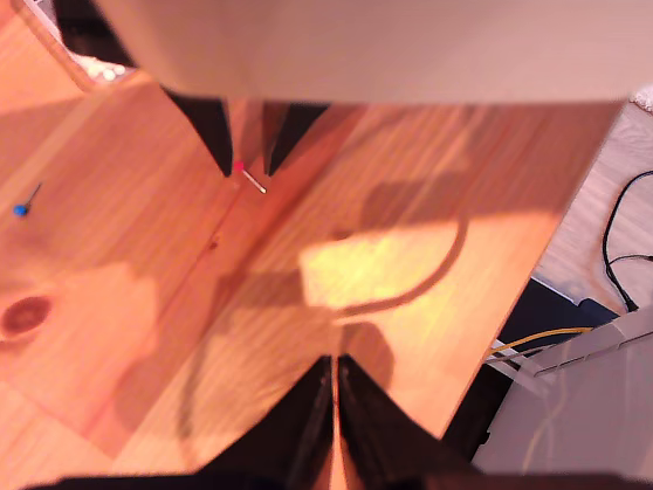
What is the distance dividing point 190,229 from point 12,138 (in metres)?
0.08

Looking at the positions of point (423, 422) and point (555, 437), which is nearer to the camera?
point (423, 422)

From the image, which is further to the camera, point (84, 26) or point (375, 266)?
point (375, 266)

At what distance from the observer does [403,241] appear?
19.9 cm

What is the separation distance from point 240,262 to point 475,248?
0.09m

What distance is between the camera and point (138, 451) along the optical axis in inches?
6.77

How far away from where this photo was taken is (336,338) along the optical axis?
18.7 cm

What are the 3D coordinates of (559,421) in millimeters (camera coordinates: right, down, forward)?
(239, 181, 547)

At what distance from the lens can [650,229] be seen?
105.0cm

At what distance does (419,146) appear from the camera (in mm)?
211

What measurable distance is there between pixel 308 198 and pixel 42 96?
11.0 centimetres

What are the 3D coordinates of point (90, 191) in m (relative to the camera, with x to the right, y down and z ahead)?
(-0.088, -0.020, 0.196)

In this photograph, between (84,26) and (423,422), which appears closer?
(84,26)

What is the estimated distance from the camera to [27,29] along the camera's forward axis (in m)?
0.21

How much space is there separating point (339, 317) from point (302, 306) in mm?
14

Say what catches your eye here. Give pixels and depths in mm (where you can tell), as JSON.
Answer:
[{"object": "red pin", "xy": [236, 166]}, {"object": "blue pin", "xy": [20, 212], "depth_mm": 190}]

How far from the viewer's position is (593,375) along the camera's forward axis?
0.54m

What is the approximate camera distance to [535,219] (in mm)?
205
